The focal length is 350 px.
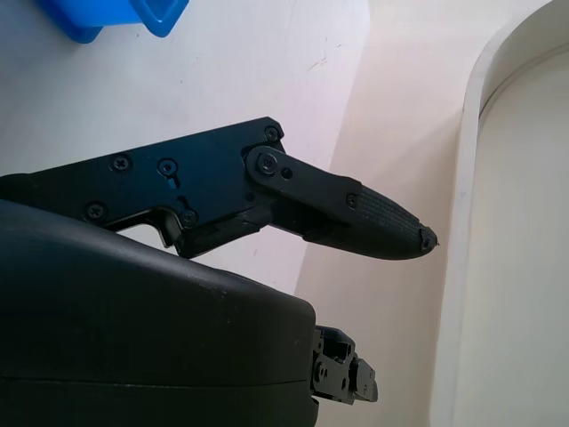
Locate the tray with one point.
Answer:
[116,19]

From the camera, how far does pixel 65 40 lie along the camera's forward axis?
20.0 centimetres
